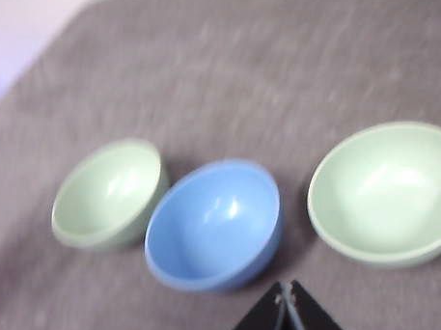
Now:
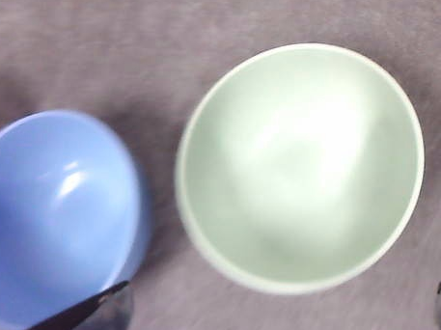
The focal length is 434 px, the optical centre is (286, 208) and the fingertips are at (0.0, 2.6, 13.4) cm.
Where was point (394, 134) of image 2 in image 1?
out of view
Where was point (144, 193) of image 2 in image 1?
[281, 212]
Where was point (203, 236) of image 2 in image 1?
[321, 231]
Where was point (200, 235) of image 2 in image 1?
[321, 230]
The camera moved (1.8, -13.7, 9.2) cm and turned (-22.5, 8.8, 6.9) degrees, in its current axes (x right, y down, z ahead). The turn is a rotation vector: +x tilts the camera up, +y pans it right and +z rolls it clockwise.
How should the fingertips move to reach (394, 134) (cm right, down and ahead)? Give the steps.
Same point in image 1: out of view, so can't triangulate
Estimated depth ≈ 24.5 cm
Right of the camera = (x − centre x) × depth / focal length = (394 − 286) × 24.5 / 434 = 6.1 cm
Down from the camera = (y − centre y) × depth / focal length = (134 − 208) × 24.5 / 434 = -4.2 cm
Offset = (right, down, depth) − fingertips = (6.1, -4.2, 24.5) − (0.0, 2.6, 13.4) = (6.1, -6.8, 11.1) cm
Between the fingers? no
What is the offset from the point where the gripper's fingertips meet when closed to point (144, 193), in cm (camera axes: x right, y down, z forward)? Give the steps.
Same point in image 1: (281, 212)
Lens distortion: small
Corrected for the turn = (281, 212) rotated by (22.5, -8.8, -6.9) degrees = (199, 37)
Shift in y = 37 − 193 = -156 px
Pixels from centre = 37 − 208 = -171 px
Depth = (focal length × move down − pixels from centre × move ahead) / shift = (434 × (-13.7) − (-171) × 9.2) / (-156) = (-5945.8 − (-1573.2)) / (-156) = -4372.6 / (-156) = 28.0 cm
Right of the camera = (x − centre x) × depth / focal length = (144 − 286) × 28.0 / 434 = -9.2 cm
Down from the camera = (y − centre y) × depth / focal length = (193 − 208) × 28.0 / 434 = -1.0 cm
Offset = (right, down, depth) − fingertips = (-9.2, -1.0, 28.0) − (0.0, 2.6, 13.4) = (-9.2, -3.6, 14.6) cm
Between the fingers? no
